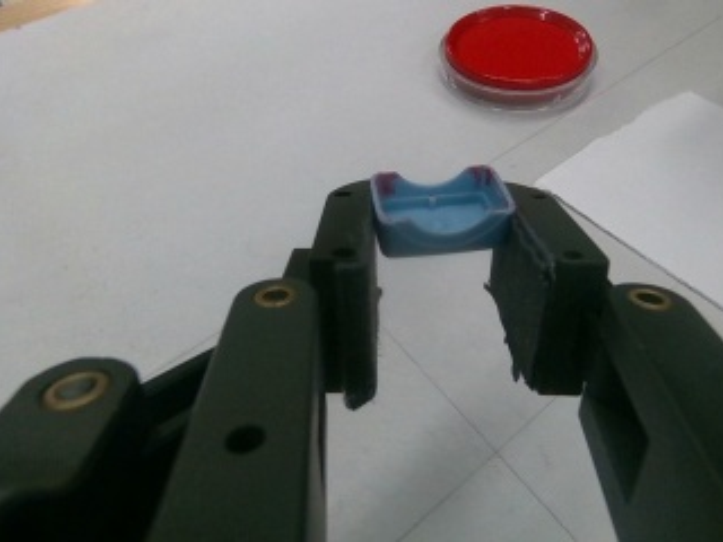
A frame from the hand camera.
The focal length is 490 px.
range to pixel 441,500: 13.9 cm
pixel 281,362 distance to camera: 6.3 cm
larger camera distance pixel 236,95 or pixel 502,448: pixel 236,95
